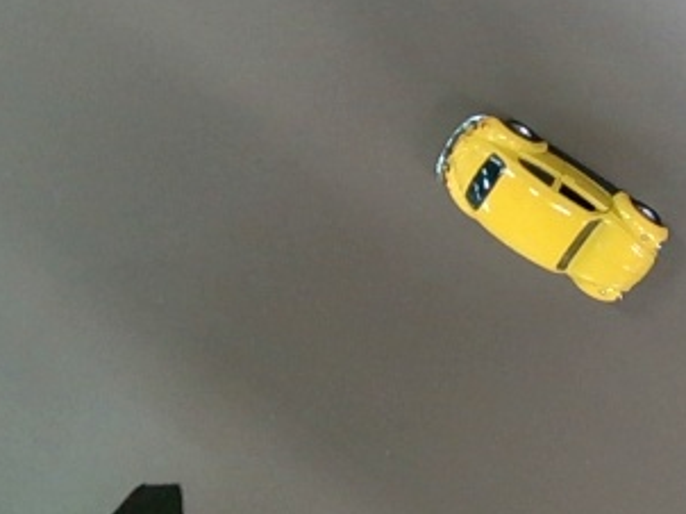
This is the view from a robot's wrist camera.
* **depth at pixel (187, 203) (m):** 0.47
* **depth at pixel (105, 328) (m):** 0.52
* **depth at pixel (94, 362) (m):** 0.53
* **depth at pixel (350, 437) (m):** 0.50
* **depth at pixel (67, 205) (m):** 0.49
* **depth at pixel (637, 344) (m):** 0.42
* **measured distance pixel (67, 205) to pixel (637, 344) (m):** 0.30
